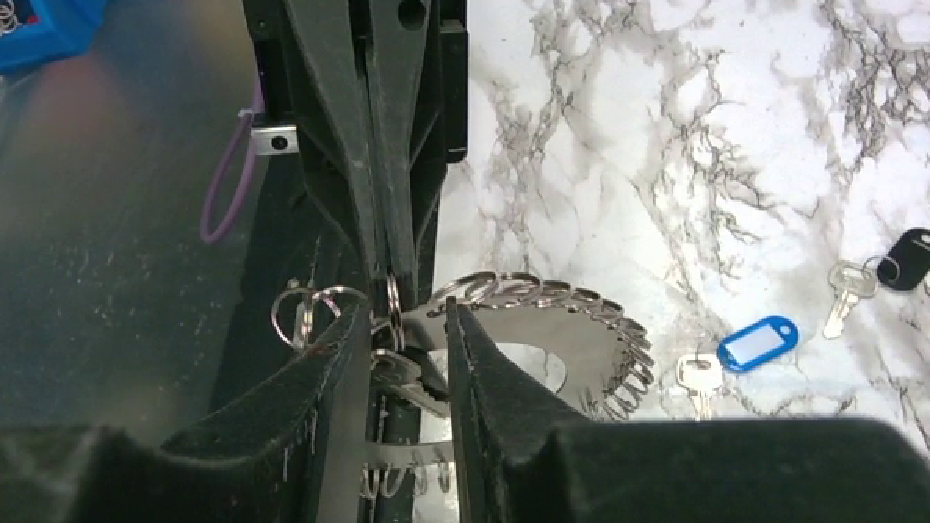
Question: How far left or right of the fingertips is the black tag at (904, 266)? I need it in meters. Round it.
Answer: 0.28 meters right

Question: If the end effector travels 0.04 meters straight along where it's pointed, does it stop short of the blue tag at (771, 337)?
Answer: Yep

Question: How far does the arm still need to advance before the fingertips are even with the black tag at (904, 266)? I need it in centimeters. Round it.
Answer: Around 13 centimeters

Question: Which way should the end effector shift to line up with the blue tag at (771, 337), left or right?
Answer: Right

